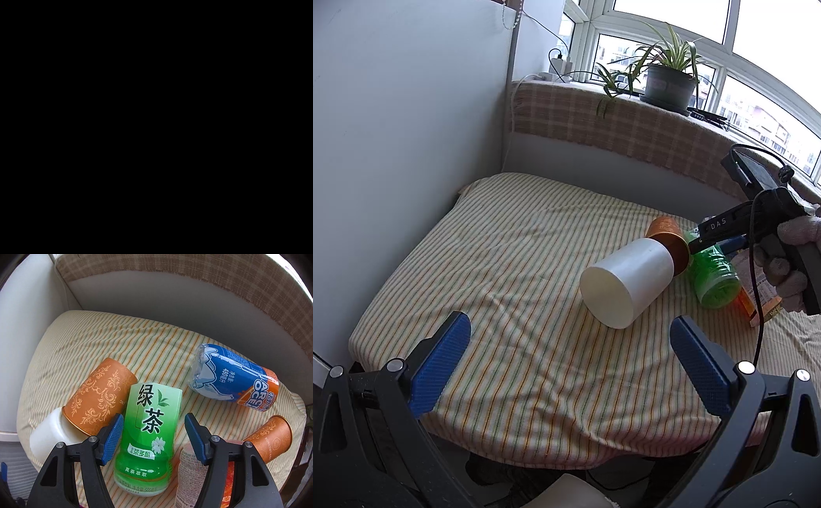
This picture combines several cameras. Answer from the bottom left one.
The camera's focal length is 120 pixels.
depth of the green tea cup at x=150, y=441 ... 0.098 m
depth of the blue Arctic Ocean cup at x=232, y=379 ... 0.106 m
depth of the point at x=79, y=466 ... 0.141 m
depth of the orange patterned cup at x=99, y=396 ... 0.112 m
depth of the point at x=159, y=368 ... 0.176 m
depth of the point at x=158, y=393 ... 0.109 m
